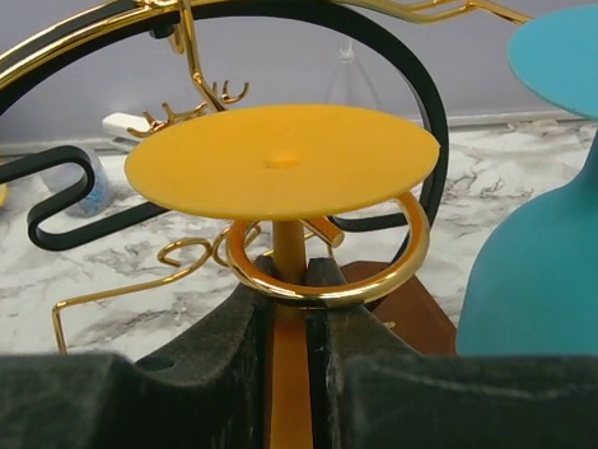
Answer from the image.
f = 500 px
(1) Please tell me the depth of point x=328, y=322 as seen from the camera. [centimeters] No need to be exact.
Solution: 10 centimeters
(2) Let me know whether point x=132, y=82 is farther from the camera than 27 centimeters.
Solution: yes
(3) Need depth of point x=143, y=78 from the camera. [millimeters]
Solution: 592 millimeters
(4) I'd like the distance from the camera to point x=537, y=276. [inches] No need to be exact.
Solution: 7 inches
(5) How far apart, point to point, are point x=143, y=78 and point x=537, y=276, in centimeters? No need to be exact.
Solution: 53 centimeters
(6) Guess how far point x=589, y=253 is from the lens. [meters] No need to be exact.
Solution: 0.17 meters
